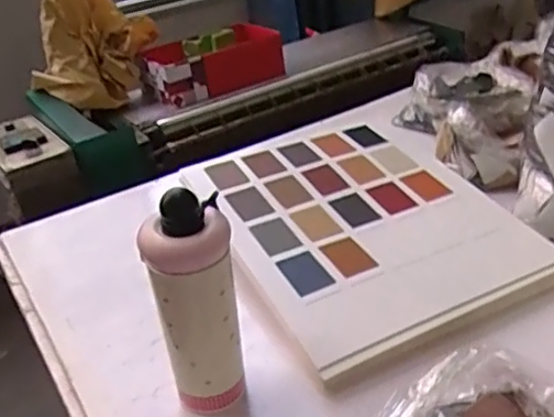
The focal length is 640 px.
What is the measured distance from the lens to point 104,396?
692 mm

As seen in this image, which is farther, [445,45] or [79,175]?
[445,45]

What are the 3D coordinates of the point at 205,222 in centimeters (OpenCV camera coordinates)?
(-6.3, 1.3, 56.8)

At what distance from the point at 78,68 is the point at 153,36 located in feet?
0.54

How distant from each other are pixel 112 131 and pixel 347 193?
0.45 meters

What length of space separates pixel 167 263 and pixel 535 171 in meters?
0.53

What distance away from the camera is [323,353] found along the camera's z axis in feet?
2.18

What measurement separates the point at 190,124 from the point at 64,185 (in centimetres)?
26.3

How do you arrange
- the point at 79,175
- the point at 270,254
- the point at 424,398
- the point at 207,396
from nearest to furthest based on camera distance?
1. the point at 424,398
2. the point at 207,396
3. the point at 270,254
4. the point at 79,175

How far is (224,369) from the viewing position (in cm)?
62.7

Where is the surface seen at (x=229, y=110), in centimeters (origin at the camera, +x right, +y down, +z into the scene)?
(-9.3, -19.1, 126.5)

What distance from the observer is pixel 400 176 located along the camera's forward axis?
92.3cm

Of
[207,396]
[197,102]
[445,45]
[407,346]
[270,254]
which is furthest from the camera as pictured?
[445,45]

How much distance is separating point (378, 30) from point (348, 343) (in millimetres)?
1140

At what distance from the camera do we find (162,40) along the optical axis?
1.38 metres

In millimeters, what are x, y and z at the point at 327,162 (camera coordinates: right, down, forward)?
(75, -69, 959)

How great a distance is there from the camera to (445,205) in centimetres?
86.5

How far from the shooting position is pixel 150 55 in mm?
1298

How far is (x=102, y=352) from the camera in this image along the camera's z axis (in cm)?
74.7

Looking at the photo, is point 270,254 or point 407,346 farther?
point 270,254

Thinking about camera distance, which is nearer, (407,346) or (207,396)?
(207,396)

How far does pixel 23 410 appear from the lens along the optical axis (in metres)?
1.68

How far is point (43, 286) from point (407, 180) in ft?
1.71
